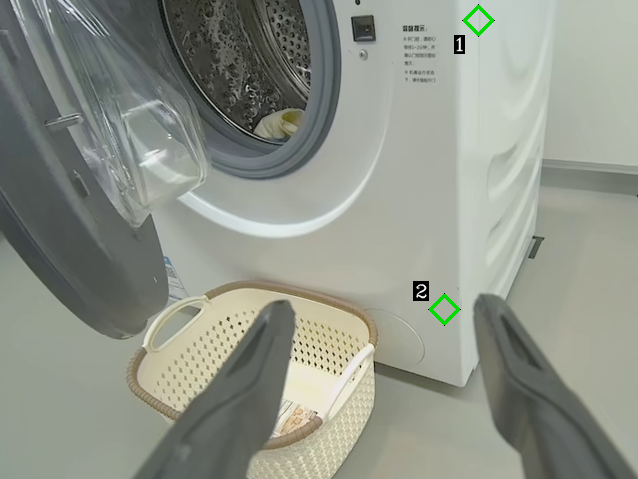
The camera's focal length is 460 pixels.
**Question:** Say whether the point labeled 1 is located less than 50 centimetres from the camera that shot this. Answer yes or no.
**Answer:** yes

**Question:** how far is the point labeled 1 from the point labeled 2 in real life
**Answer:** 30.9 centimetres

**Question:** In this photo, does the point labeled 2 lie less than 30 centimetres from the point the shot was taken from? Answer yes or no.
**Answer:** no

